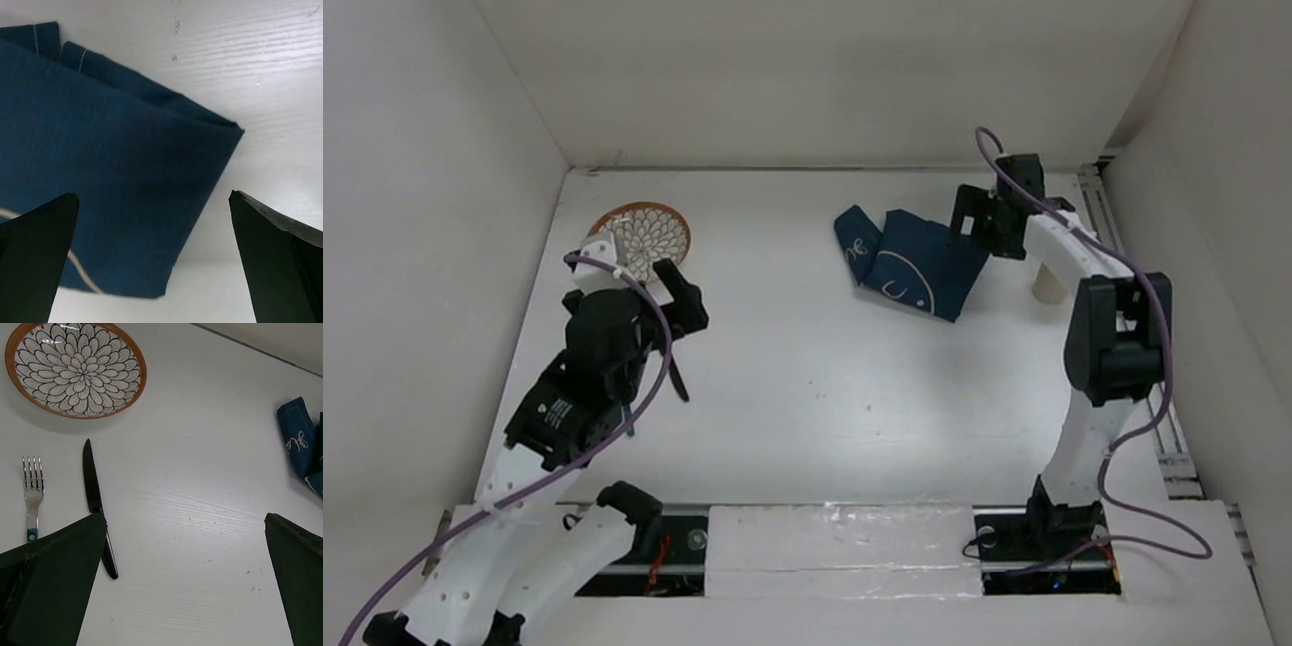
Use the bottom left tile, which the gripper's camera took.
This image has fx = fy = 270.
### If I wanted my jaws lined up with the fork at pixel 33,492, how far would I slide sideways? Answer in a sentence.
Lining my fingers up with the fork at pixel 33,492 takes a sideways move of 21.9 centimetres left.

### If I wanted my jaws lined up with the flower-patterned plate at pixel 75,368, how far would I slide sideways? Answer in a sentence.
Lining my fingers up with the flower-patterned plate at pixel 75,368 takes a sideways move of 19.1 centimetres left.

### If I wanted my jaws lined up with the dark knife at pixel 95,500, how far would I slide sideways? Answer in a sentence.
Lining my fingers up with the dark knife at pixel 95,500 takes a sideways move of 14.0 centimetres left.

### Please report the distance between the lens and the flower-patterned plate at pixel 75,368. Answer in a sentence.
The camera is separated from the flower-patterned plate at pixel 75,368 by 43.6 centimetres.

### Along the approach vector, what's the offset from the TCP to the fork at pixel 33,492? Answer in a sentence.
The forward offset of the fork at pixel 33,492 from the gripper's fingertips along the gripper's pointing direction is 14.6 centimetres.

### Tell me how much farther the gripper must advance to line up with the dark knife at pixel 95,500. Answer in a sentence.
The approach-axis offset between the TCP and the dark knife at pixel 95,500 is 15.2 centimetres.

